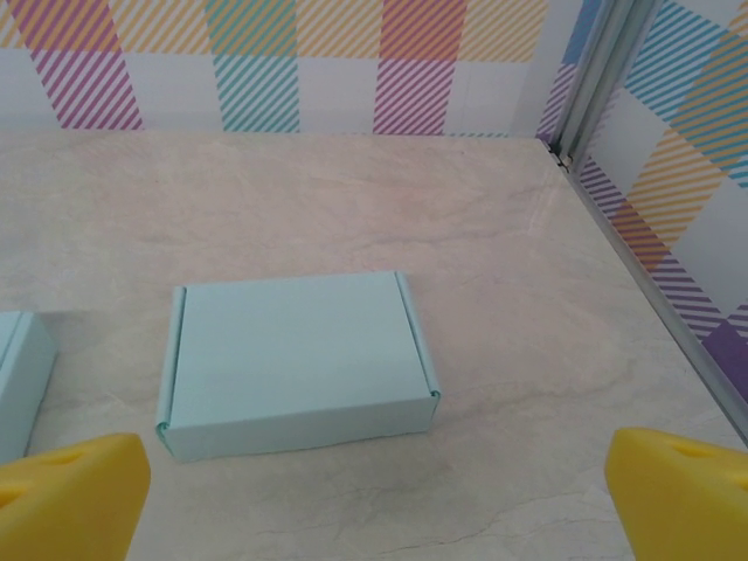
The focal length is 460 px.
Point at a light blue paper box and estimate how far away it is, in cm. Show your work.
Location: (299, 362)
Edges: (163, 375), (427, 349)
Span in pixels = sqrt((427 - 163)**2 + (375 - 349)**2) = 265 px
Real span ~ 15.2 cm
Distance from the camera = focal length * real span / span in pixels = 460 * 15.2 / 265 = 26.4 cm
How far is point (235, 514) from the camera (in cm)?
24.5
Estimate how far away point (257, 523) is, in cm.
24.4
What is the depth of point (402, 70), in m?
0.510
